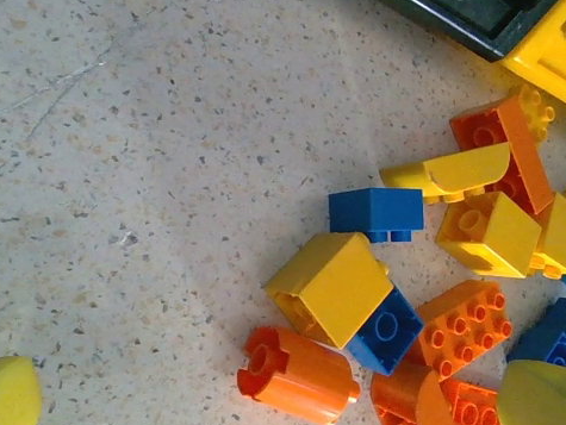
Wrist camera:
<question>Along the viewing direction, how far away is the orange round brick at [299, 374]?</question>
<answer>The orange round brick at [299, 374] sits about 7.2 in away.</answer>
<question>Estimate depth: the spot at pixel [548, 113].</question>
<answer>I'd estimate 11.8 in.</answer>
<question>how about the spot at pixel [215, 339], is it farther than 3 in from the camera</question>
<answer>yes</answer>
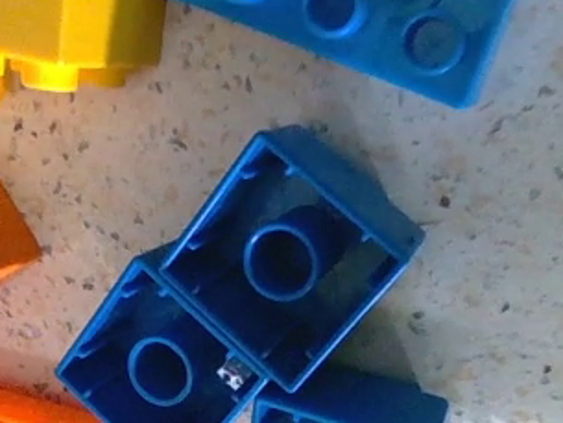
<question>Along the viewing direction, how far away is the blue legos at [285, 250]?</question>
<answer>The blue legos at [285, 250] sits about 4.9 in away.</answer>
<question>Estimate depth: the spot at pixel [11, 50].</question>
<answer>I'd estimate 4.7 in.</answer>
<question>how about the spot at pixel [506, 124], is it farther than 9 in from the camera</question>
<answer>no</answer>
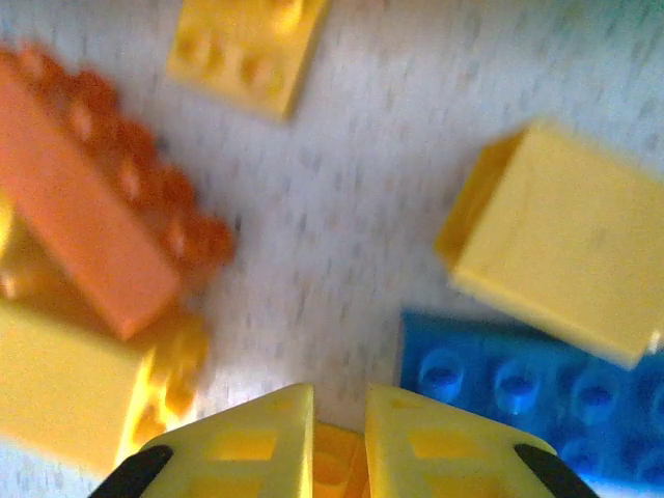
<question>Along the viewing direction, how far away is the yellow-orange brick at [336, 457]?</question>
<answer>The yellow-orange brick at [336, 457] sits about 4.3 in away.</answer>
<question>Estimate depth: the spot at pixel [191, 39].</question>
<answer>I'd estimate 3.7 in.</answer>
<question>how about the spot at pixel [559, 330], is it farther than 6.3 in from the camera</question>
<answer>no</answer>
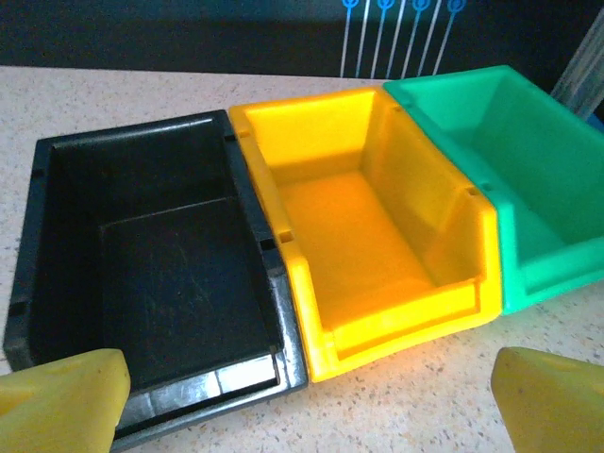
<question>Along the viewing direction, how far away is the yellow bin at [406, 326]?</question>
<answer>The yellow bin at [406, 326] sits about 8.0 in away.</answer>
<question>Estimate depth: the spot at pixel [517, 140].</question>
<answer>I'd estimate 12.2 in.</answer>
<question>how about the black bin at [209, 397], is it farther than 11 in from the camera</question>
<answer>no</answer>
